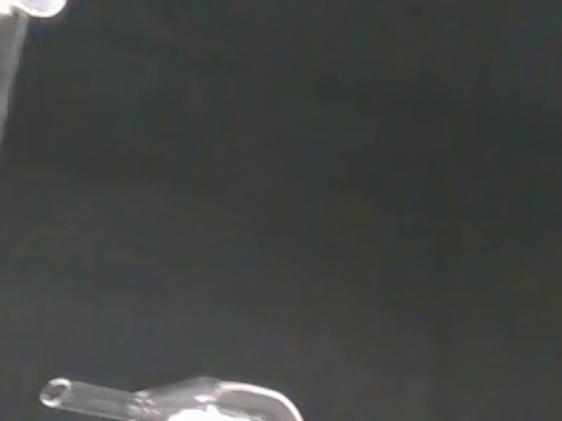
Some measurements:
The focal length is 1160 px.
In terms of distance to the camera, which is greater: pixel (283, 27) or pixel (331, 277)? pixel (283, 27)
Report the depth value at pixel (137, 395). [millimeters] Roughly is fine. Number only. 462
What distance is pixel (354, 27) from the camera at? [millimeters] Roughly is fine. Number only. 659
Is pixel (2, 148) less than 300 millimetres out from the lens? no
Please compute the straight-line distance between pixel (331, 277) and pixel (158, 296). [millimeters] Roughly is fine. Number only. 86
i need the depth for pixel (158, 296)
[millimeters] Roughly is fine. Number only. 504
